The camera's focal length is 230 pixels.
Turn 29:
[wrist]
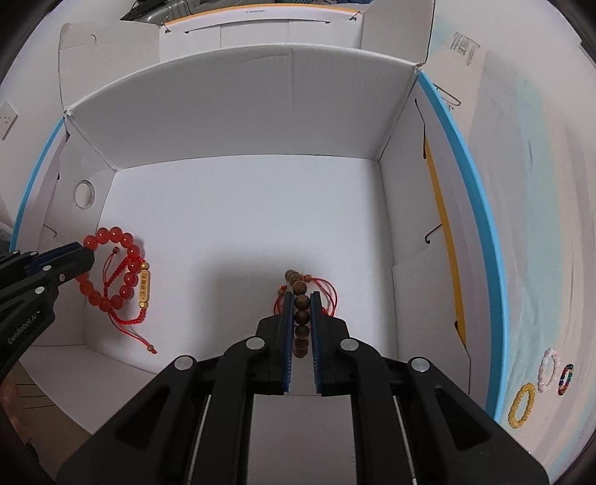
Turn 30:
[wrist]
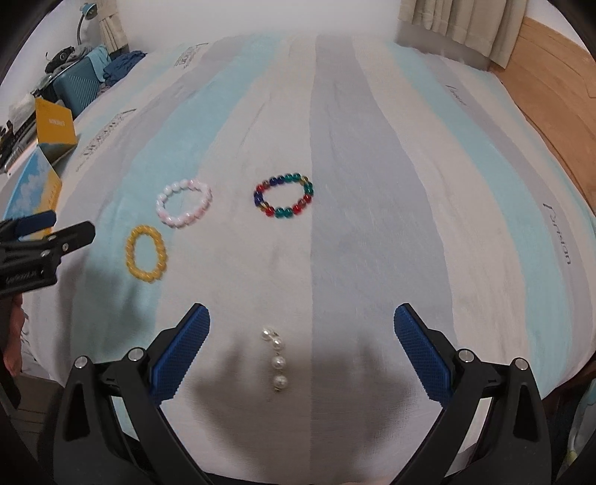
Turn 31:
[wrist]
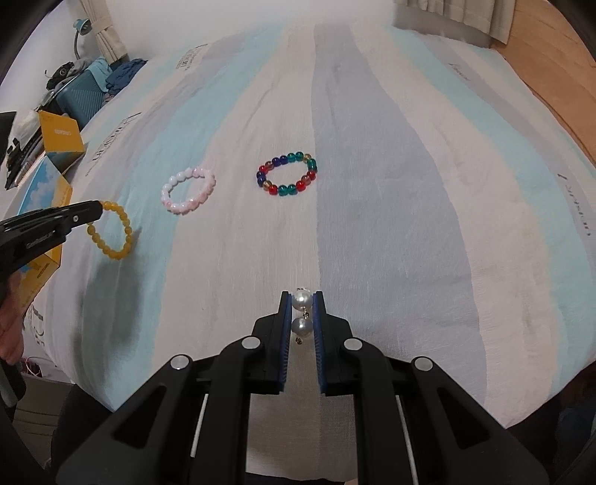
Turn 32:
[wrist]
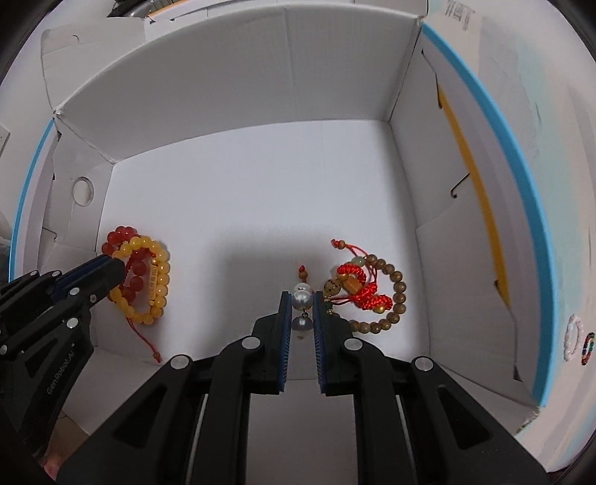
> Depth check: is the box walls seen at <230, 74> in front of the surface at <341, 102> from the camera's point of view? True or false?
true
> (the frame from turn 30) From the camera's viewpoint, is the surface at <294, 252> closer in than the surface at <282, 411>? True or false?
false
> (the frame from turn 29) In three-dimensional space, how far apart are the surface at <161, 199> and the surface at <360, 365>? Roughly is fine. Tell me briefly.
About 23 centimeters apart.
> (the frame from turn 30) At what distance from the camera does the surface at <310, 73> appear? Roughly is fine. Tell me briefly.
Maybe 49 centimeters.
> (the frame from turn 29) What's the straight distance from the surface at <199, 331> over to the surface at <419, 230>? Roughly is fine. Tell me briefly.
Approximately 19 centimeters.
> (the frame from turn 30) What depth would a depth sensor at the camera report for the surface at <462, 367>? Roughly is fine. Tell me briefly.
6 centimeters.
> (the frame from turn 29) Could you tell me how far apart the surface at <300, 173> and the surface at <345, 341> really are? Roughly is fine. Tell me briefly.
Around 17 centimeters, point to point.
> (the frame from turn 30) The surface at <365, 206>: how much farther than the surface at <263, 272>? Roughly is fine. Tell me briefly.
The surface at <365, 206> is 4 centimeters farther back.
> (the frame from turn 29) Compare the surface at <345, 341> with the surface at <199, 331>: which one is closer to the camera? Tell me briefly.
The surface at <345, 341> is closer.
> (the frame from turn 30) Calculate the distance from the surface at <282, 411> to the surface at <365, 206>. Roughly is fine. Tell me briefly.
Roughly 22 centimeters in a straight line.
